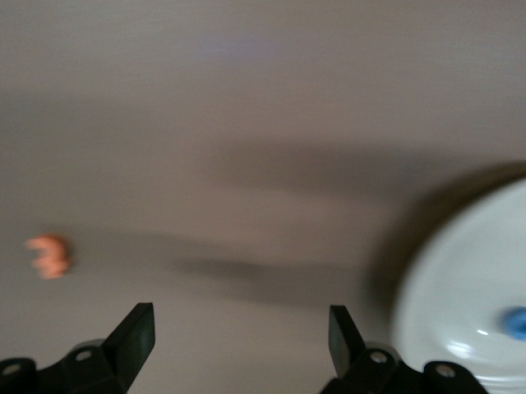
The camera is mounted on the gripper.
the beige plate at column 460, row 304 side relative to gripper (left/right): right
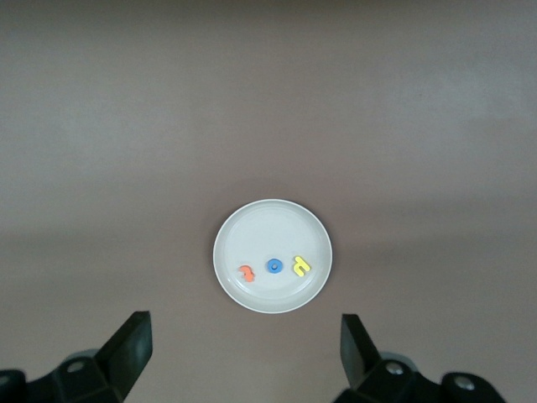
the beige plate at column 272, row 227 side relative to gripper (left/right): right
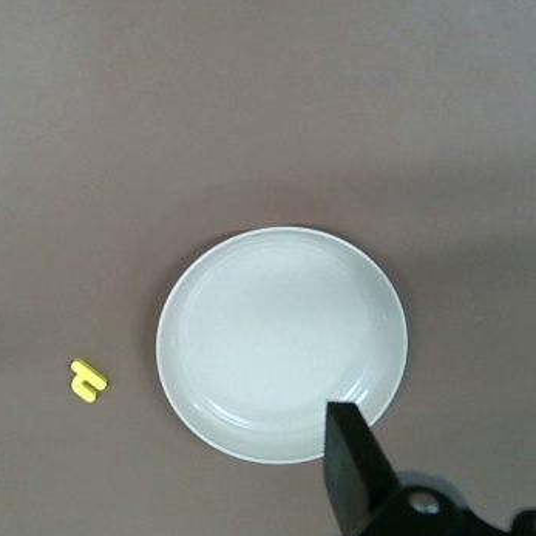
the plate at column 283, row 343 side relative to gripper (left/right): right
